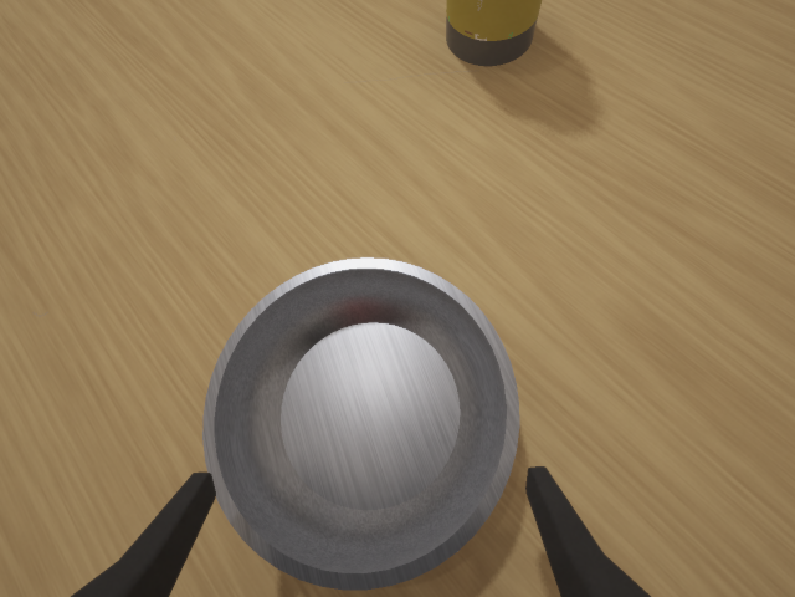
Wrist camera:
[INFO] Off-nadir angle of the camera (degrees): 21
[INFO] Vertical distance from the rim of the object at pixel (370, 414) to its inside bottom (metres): 0.026
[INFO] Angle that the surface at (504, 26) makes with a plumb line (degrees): 0
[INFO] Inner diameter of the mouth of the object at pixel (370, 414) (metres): 0.097
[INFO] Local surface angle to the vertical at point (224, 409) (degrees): 5
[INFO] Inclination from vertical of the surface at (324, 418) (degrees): 90
